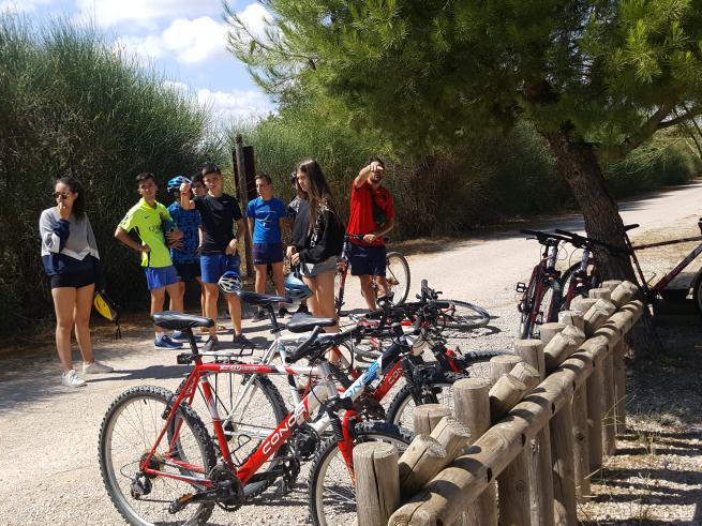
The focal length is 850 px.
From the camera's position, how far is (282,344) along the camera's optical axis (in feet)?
13.1

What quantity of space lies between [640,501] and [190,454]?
2.41 meters

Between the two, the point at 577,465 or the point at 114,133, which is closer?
the point at 577,465

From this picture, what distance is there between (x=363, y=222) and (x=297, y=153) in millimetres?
10099

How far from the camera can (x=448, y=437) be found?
9.43ft

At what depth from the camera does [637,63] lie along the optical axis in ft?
16.2

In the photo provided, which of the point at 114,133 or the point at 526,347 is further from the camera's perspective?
the point at 114,133

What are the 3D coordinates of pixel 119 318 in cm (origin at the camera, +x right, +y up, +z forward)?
(-321, -77, 1163)

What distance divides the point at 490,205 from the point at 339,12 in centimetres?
1781

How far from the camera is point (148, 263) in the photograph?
28.4ft

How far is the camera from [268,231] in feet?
31.1

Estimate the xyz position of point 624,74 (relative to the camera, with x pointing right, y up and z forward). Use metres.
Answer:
(1.58, 1.10, 5.04)

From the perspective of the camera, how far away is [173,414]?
4.06 m

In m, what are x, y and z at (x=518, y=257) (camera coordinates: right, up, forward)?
(3.05, 0.10, 15.80)

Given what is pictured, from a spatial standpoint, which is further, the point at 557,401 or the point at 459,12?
the point at 459,12

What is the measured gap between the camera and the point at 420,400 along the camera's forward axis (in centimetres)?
424

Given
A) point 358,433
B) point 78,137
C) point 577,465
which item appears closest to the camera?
point 358,433

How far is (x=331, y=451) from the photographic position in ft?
11.6

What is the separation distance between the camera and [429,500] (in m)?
2.63

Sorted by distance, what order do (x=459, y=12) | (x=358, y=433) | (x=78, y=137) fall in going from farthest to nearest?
1. (x=78, y=137)
2. (x=459, y=12)
3. (x=358, y=433)

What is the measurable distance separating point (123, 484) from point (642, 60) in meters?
3.68

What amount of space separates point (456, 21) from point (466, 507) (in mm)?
3638

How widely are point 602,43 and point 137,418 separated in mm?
3478
